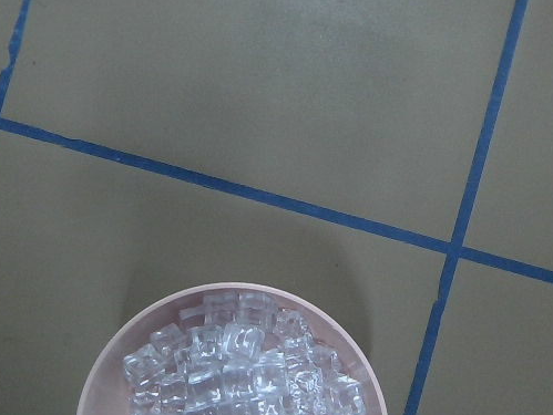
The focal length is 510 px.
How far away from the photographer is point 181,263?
42.6cm

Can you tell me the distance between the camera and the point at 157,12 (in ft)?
1.411

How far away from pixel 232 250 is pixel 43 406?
203 mm

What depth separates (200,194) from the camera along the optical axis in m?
0.428

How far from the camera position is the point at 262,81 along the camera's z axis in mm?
431

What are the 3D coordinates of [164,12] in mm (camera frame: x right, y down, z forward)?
(-95, -166, 430)

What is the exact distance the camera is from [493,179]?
17.13 inches

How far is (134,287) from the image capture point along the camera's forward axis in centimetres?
42.4

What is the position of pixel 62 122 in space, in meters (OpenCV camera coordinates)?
(-0.182, -0.072, 0.426)

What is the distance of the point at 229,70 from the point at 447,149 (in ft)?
0.636

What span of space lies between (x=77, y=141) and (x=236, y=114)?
137 millimetres

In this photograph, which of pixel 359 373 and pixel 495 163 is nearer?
pixel 359 373

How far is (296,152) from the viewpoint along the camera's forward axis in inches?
16.96

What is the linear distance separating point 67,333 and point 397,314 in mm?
275

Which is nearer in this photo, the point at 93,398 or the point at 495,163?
the point at 93,398

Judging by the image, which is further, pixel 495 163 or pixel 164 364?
pixel 495 163

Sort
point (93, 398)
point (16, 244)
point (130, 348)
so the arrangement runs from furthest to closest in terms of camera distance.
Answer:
1. point (16, 244)
2. point (130, 348)
3. point (93, 398)

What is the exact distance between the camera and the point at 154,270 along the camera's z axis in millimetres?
425

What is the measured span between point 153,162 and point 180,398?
18.9 centimetres

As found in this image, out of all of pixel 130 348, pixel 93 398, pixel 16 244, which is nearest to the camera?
pixel 93 398

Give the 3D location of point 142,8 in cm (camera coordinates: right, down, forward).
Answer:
(-11.4, -17.0, 43.0)

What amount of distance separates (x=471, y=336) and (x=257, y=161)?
0.229 m

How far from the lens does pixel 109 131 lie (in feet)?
1.400
